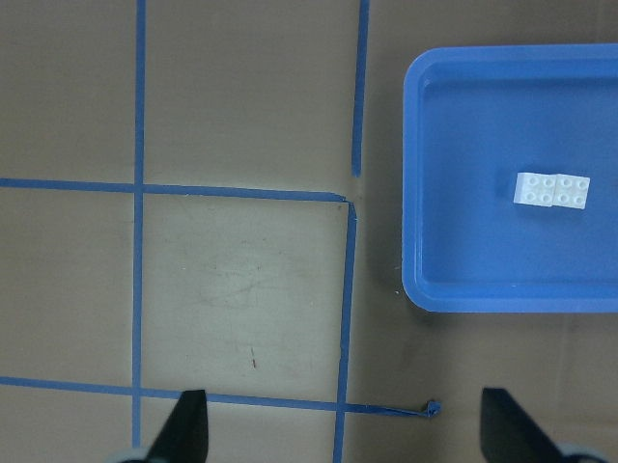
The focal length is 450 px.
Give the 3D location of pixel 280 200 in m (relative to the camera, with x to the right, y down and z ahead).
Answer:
(-0.036, -0.034, 0.495)

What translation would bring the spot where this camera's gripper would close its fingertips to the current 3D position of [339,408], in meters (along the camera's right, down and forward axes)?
(0.018, 0.147, 0.354)

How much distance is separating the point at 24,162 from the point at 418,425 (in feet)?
1.782

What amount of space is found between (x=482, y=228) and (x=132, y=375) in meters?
0.435

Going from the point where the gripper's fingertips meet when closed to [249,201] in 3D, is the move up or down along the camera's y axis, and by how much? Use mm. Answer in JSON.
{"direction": "up", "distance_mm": 92}

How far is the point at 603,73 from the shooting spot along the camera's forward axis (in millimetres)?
453

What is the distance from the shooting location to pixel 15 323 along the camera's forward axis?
0.532 metres

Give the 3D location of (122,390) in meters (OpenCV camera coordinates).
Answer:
(-0.228, 0.190, 0.531)

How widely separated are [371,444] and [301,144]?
1.157 ft

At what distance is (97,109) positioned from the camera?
1.636ft

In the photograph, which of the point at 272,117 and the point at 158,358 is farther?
the point at 158,358

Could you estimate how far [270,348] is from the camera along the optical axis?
513mm

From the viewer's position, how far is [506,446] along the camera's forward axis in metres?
0.127

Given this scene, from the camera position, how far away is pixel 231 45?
0.482 m

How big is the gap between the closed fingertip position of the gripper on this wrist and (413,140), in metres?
0.335

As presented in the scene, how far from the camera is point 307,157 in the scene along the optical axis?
48.8cm

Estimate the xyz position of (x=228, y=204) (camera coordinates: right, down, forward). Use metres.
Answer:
(-0.095, -0.029, 0.499)

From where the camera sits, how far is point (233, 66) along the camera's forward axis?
0.484m

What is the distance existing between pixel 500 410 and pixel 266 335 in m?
0.402

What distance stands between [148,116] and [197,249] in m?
0.158

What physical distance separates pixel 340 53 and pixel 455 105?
0.437ft

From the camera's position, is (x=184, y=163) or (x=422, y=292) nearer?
(x=422, y=292)

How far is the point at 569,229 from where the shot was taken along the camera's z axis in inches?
18.73

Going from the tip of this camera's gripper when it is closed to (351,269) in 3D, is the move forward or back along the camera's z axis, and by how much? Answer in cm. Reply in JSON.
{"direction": "forward", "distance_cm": 33.7}

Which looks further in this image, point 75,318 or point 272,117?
point 75,318
